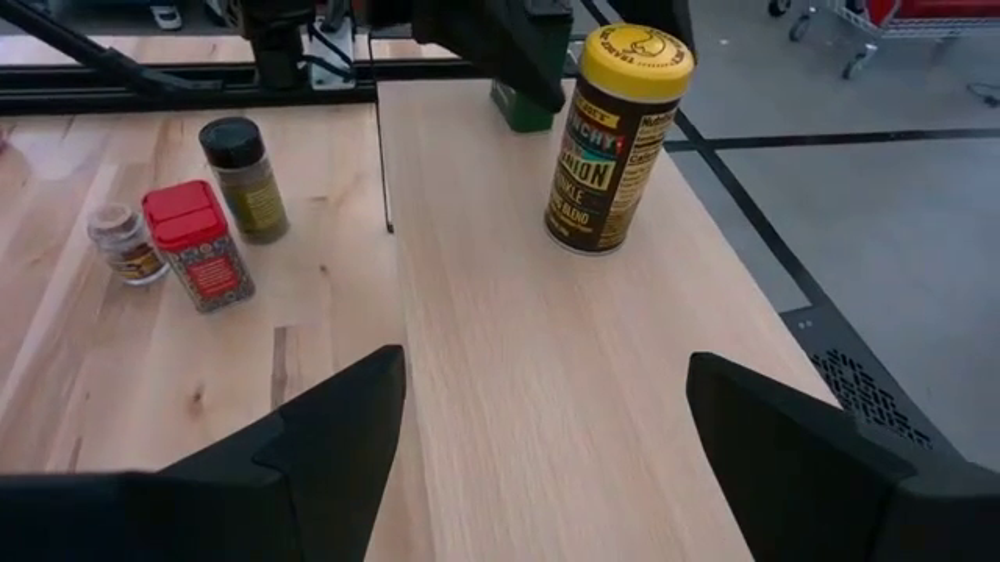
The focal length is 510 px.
Is the yellow-lidded jar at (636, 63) left or right of the robot hand?
right
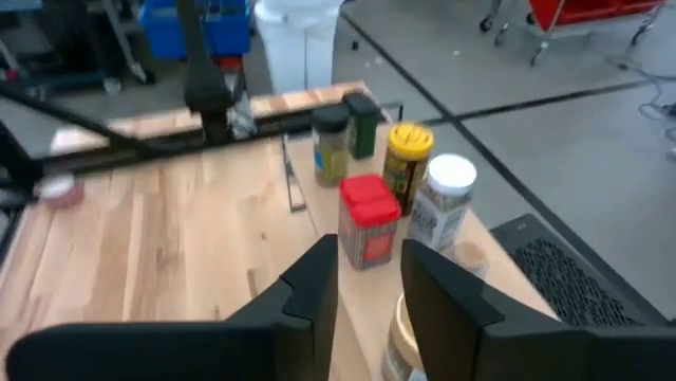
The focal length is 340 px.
Is the white-lidded jar at (445, 191) left or right of the robot hand?
right
